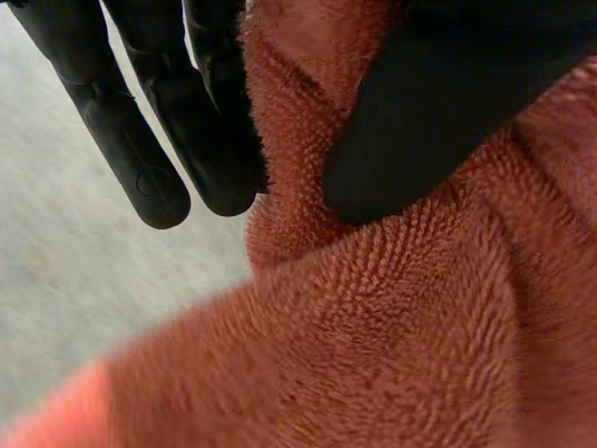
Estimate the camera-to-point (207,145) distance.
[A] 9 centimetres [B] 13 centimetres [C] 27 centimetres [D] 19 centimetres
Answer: [B] 13 centimetres
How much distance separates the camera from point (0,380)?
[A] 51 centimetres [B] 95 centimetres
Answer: [A] 51 centimetres
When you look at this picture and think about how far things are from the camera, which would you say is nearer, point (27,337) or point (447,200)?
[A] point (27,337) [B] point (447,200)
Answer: [B] point (447,200)
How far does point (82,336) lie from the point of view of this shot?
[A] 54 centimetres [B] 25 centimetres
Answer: [A] 54 centimetres
